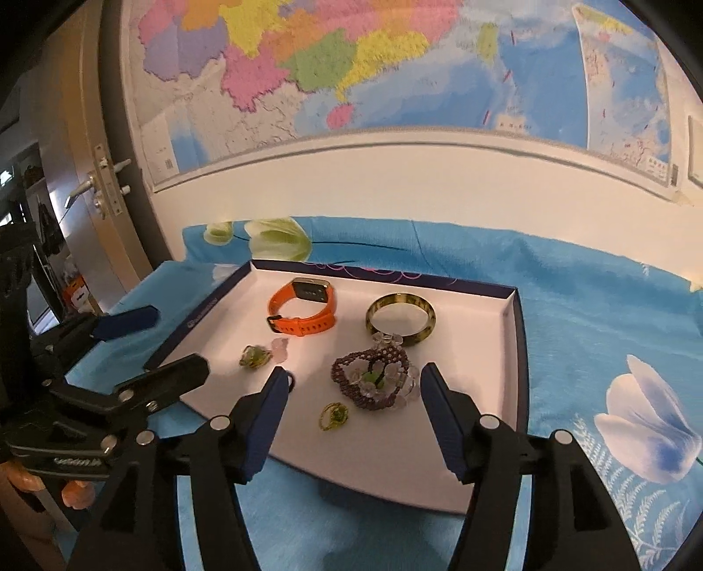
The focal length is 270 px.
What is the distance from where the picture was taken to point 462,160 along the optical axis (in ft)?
0.779

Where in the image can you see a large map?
(396, 66)

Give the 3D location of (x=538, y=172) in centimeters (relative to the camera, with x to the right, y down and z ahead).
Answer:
(19.4, -13.7, 20.6)

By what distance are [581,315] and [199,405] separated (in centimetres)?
37.6

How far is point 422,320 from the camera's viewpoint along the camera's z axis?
233 mm

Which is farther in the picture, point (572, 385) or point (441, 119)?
point (441, 119)

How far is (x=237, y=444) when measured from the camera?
6.7 cm

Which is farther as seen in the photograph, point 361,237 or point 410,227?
point 361,237

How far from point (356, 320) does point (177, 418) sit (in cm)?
18.6

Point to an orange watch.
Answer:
(303, 312)

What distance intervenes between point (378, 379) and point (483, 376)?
0.262 ft

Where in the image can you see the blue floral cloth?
[593,330]

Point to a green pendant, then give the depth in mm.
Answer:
[254, 357], 214 mm

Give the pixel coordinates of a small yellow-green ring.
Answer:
[334, 415]

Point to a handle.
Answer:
(81, 189)

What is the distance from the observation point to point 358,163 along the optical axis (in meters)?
0.286

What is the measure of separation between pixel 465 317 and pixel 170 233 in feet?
2.154

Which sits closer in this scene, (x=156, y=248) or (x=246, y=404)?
(x=246, y=404)

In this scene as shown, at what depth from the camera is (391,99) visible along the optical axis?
222 millimetres

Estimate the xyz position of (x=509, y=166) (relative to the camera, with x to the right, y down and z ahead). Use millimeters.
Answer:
(163, -142, 218)

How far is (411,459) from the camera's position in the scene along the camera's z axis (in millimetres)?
143

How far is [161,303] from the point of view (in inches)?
12.68

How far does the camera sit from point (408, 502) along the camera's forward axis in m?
0.121
